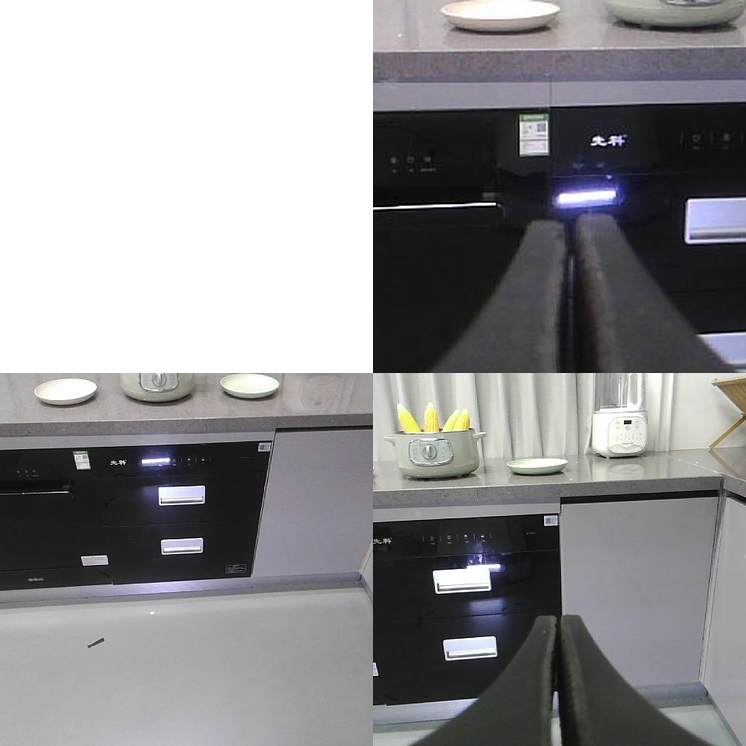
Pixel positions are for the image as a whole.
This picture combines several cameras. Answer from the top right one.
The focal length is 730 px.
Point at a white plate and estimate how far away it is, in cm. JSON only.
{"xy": [499, 17], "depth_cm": 117.9}
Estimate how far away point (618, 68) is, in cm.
104.1
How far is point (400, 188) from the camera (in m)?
1.052
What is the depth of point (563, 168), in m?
1.071
